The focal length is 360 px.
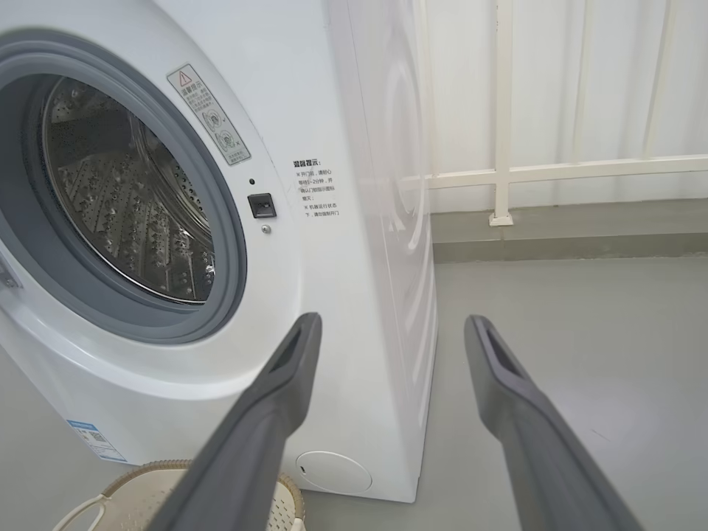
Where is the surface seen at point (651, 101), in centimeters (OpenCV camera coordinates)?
(75.9, -42.0, 83.6)

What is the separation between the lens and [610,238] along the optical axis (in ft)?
2.887

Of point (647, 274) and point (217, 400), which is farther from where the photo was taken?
point (647, 274)

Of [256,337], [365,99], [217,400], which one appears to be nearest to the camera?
[365,99]

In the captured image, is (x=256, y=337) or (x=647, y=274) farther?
(x=647, y=274)

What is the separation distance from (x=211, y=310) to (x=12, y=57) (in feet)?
0.919

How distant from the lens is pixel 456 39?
87.7 centimetres

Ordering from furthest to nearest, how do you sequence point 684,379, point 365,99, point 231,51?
point 684,379 > point 365,99 > point 231,51

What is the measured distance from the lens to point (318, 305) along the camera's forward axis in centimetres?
33.7

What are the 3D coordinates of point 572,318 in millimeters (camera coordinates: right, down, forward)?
(477, 116, 743)

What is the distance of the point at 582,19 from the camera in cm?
80.1

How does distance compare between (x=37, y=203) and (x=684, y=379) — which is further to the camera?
(x=684, y=379)

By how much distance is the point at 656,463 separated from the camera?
1.494ft

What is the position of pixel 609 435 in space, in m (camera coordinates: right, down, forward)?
(0.388, 0.259, 0.508)

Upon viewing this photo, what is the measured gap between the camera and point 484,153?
3.240 ft

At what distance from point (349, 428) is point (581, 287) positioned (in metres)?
0.701

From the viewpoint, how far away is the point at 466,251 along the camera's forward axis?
39.70 inches

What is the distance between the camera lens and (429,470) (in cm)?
52.9

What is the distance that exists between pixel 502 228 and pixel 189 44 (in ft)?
3.058

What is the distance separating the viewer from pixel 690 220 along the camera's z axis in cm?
86.9

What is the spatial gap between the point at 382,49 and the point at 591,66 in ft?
2.686

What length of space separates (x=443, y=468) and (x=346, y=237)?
426 millimetres

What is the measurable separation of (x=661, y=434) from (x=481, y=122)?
80.2cm
